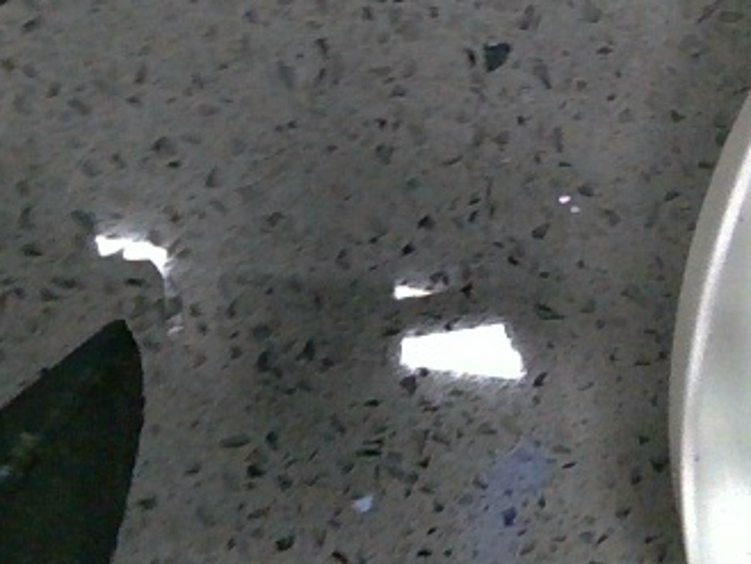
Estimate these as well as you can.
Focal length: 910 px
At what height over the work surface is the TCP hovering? Approx. 18mm.
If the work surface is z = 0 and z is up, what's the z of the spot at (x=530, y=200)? Approx. 0mm.
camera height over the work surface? Approx. 114mm.
